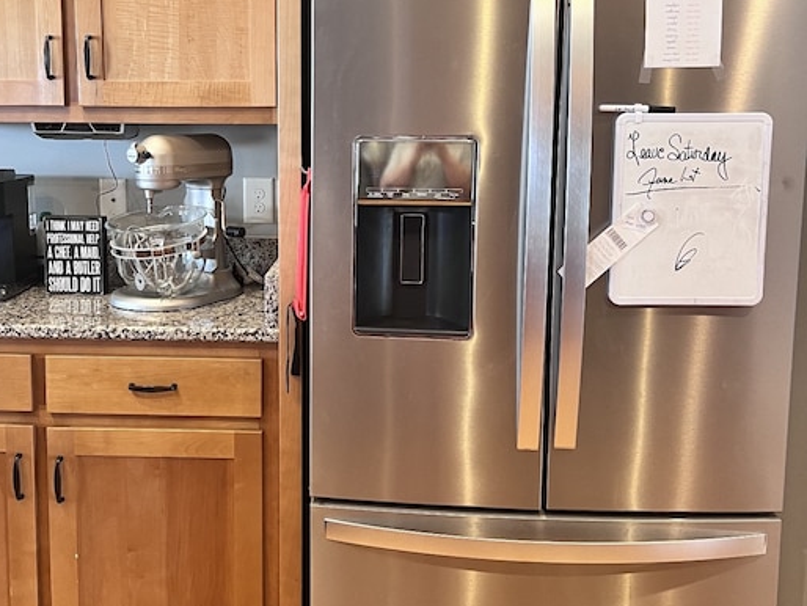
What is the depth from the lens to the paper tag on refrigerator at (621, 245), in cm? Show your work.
Edges: (584, 275), (655, 212)
Actual size parallel to the image plane ≈ 17.6 cm
Size in pixels = √((655 - 584)² + (275 - 212)²) = 95 px
Focal length ≈ 990 px
Distance = focal length × actual size / size in pixels = 990 × 17.6 / 95 = 183.4 cm
